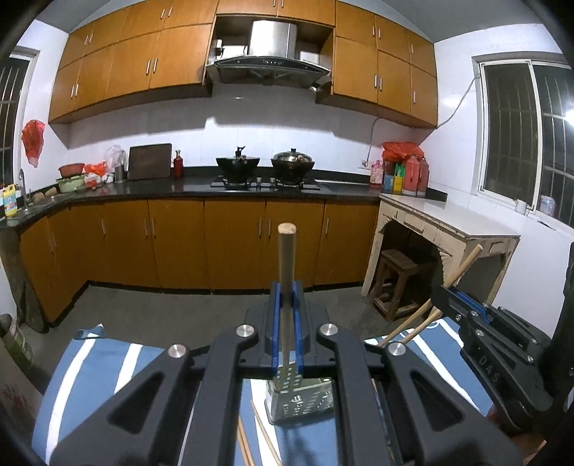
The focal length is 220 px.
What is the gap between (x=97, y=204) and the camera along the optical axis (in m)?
1.07

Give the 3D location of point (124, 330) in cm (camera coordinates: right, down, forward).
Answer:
(-100.5, 59.9, 99.2)

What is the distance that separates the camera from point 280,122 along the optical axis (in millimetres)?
1658

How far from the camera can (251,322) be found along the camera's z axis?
8.6 centimetres

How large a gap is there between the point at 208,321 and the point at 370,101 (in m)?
1.92

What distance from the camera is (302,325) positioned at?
0.271ft

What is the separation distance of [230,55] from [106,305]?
219.3 centimetres

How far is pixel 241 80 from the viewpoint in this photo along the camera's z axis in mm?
1404

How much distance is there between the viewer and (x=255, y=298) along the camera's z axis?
59.69 inches

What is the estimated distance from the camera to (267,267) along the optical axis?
1483 millimetres

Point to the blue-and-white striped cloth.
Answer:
[92, 373]

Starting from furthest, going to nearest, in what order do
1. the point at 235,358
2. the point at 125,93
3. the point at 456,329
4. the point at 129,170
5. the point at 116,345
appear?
1. the point at 129,170
2. the point at 125,93
3. the point at 456,329
4. the point at 116,345
5. the point at 235,358

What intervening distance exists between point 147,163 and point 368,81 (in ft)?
6.17

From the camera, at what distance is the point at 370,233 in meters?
1.52

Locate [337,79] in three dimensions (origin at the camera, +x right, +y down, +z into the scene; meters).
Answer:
(0.369, -1.108, 1.272)

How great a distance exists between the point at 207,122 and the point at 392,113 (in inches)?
61.35

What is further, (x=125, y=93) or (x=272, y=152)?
(x=272, y=152)

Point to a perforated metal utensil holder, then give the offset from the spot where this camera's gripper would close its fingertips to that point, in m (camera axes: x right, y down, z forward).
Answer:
(299, 403), offset (0.017, 0.186, 0.093)

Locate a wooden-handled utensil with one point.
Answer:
[287,272]

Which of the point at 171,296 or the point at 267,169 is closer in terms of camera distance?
the point at 171,296
